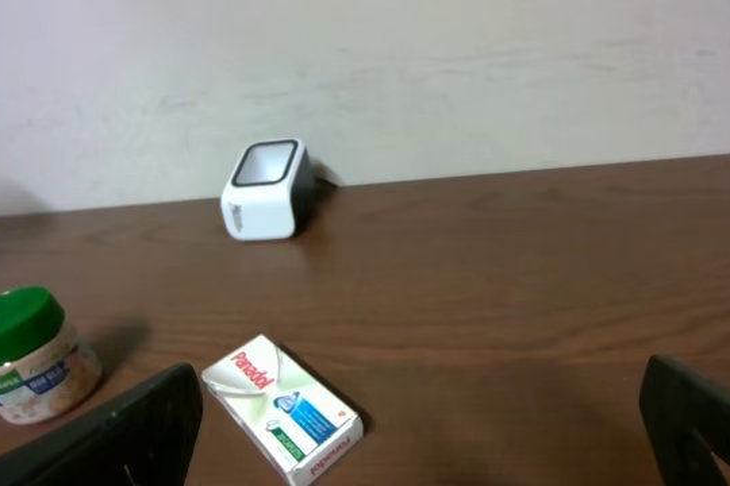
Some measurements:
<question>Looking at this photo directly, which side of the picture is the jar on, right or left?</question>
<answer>left</answer>
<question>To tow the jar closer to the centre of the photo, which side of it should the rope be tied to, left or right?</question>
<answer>right</answer>
